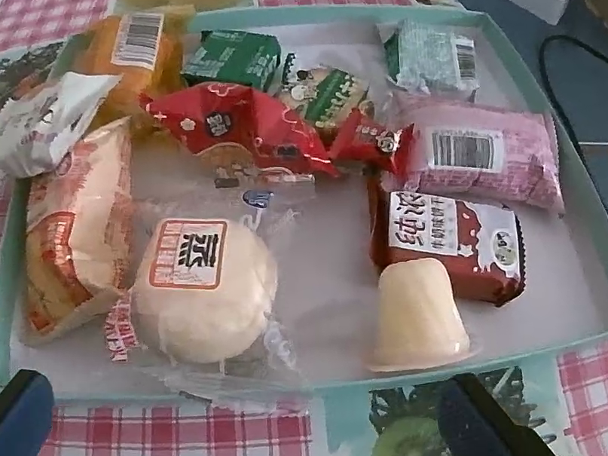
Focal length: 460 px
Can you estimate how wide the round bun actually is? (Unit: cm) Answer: 4.8 cm
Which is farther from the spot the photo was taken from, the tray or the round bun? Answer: The tray
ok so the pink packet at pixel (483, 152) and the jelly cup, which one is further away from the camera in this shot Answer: The pink packet
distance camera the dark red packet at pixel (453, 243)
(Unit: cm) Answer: 18.4 cm
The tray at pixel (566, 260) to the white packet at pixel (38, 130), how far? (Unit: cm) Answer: 26.6 cm
